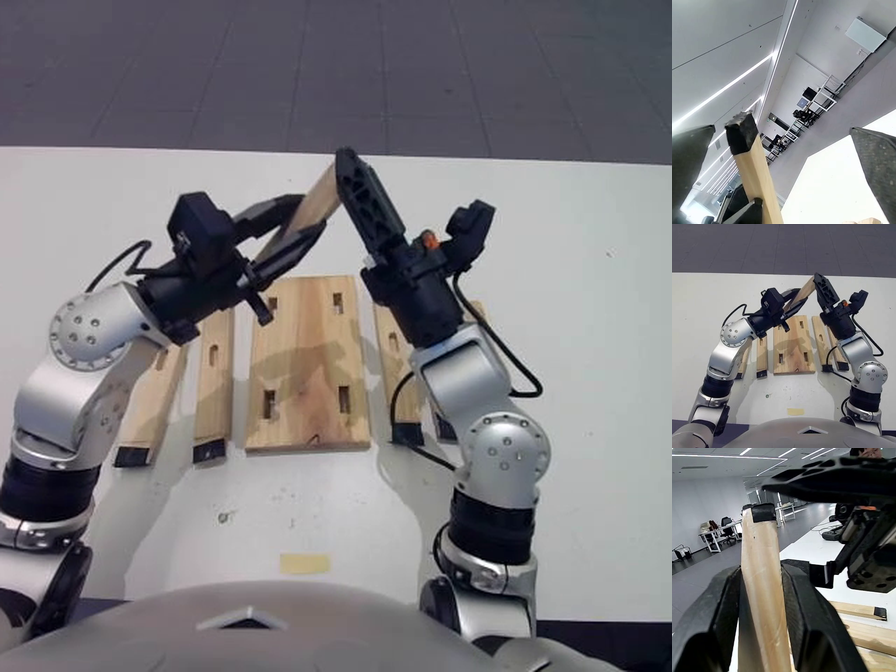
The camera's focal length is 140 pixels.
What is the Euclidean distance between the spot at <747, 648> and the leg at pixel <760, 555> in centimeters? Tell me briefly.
Somewhere around 5.8 centimeters.
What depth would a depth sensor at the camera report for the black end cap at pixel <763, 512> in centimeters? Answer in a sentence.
I'd estimate 10.2 centimeters.
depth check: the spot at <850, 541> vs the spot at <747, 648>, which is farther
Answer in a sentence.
The spot at <850, 541> is farther.
